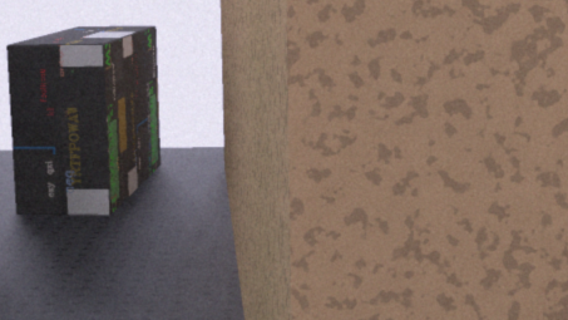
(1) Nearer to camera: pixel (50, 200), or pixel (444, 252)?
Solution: pixel (444, 252)
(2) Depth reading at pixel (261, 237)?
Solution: It's 13 inches away.
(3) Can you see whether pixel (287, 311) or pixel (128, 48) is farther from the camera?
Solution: It would be pixel (128, 48).
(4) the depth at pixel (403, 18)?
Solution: It's roughly 8 inches from the lens.
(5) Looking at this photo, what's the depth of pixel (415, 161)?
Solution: I'd say 8 inches.
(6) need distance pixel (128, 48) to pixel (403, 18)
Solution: Looks like 21 inches.
